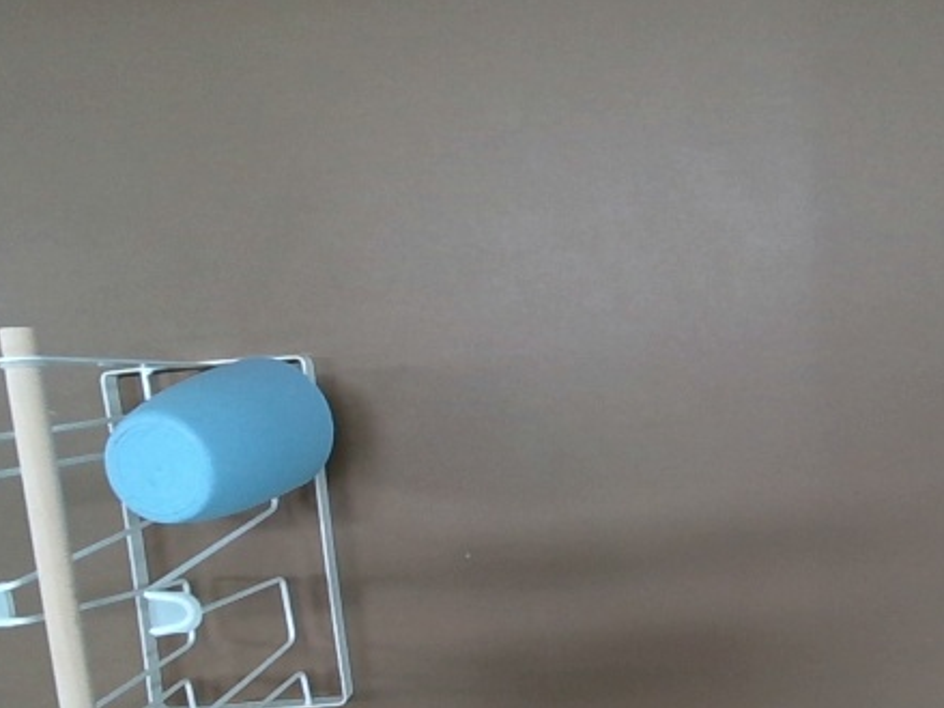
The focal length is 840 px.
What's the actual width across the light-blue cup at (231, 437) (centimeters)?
Around 6.8 cm.
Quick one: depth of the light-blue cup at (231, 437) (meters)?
Around 0.396 m.
